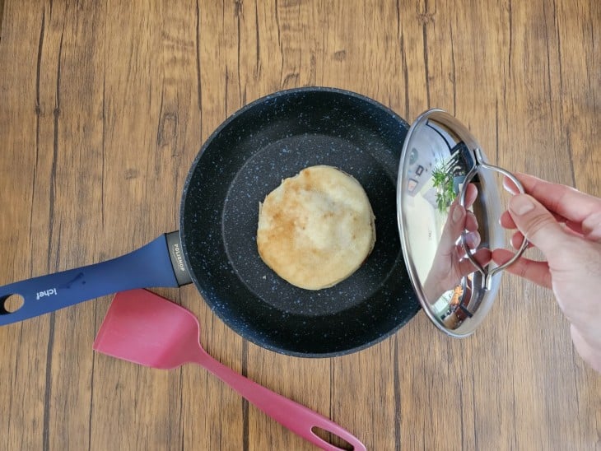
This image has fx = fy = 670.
Operator: How wide must the gripper open to fit around the speckled pan interior at column 249, row 182?
Robot: Something like 254 mm.
Operator: How wide must the gripper open to fit around the spatula handle at column 281, row 408?
Robot: Something like 21 mm.
Operator: How wide must the gripper open to fit around the golden crust at column 316, row 228?
Robot: Something like 109 mm.
Operator: how long is the spatula handle at column 281, row 408
Robot: It comes to about 164 mm.
Operator: length the pink silicone spatula at column 180, row 344 please
Robot: About 256 mm, I think.
